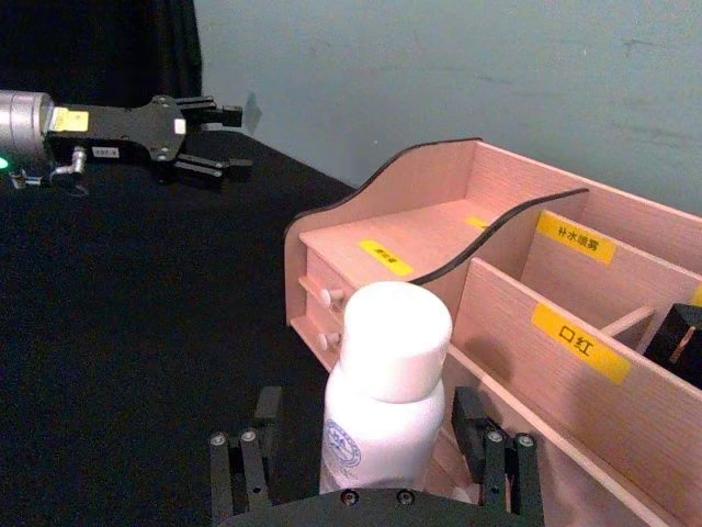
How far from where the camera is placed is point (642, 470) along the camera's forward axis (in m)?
0.195

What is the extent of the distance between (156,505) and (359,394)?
6.24 inches

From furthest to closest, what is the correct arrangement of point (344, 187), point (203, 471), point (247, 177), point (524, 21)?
point (344, 187), point (524, 21), point (247, 177), point (203, 471)

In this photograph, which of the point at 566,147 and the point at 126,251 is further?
the point at 126,251

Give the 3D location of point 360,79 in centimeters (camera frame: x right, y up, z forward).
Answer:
(1.6, 24.4, 57.1)

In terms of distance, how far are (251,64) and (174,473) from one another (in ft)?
2.339

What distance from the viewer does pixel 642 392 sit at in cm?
18.8

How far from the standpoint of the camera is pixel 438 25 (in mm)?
458

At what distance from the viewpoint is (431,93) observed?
0.491 metres

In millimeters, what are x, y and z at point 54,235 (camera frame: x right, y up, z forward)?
(-320, 31, 465)

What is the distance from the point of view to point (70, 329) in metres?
0.338

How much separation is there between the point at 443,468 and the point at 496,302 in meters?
0.098

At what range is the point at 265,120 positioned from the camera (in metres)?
0.784

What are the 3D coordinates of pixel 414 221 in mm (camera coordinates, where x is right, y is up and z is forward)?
(53, 34, 351)

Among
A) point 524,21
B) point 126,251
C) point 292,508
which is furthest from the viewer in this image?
point 126,251

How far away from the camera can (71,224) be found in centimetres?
49.0

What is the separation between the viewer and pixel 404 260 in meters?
0.294

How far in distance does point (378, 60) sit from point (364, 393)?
0.495 meters

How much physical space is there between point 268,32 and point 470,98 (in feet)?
1.350

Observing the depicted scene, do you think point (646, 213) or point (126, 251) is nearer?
point (646, 213)

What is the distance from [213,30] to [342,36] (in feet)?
1.313

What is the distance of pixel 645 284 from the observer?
234mm

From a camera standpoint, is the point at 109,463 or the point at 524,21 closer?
the point at 109,463
